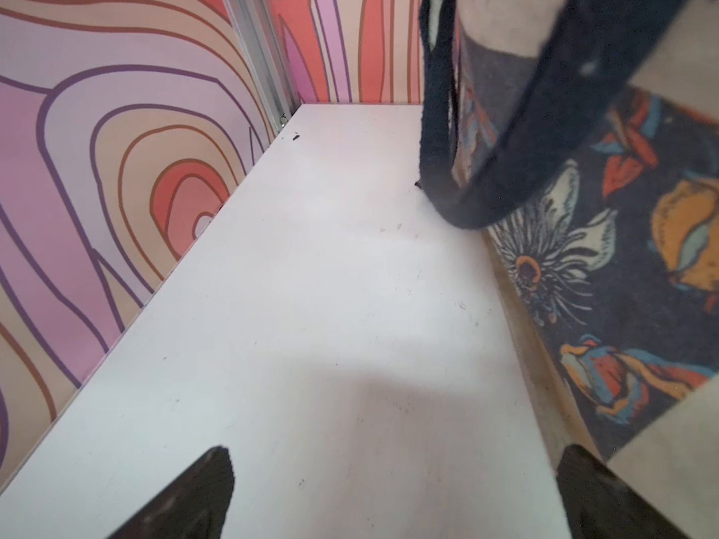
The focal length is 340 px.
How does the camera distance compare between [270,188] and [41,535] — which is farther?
[270,188]

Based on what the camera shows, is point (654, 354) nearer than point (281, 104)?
Yes

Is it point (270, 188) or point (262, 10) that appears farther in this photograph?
point (262, 10)

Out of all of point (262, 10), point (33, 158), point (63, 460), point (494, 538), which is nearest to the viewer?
point (494, 538)

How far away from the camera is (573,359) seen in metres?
0.12

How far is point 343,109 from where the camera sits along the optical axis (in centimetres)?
40.8

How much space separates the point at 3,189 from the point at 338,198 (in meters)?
0.21

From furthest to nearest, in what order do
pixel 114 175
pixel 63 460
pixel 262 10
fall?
pixel 262 10 → pixel 114 175 → pixel 63 460

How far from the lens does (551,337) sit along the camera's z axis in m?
0.13

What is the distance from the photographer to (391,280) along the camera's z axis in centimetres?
23.8

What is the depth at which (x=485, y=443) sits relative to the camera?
163 millimetres

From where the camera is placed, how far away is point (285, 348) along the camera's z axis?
0.22 meters

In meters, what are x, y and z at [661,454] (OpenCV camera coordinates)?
(0.091, 0.052, 0.092)

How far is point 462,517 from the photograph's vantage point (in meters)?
0.15

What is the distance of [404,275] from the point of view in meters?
0.24

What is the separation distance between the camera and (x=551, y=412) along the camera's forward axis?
160 mm

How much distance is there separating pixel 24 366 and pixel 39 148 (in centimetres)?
13.8

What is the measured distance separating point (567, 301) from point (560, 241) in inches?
0.84

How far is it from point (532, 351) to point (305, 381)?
5.24 inches

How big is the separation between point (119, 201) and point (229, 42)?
0.21 m

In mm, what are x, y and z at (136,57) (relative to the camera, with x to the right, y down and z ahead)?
(-179, -161, 298)

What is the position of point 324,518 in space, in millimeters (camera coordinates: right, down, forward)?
(-16, 110, 159)

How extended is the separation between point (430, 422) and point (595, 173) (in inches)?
5.27
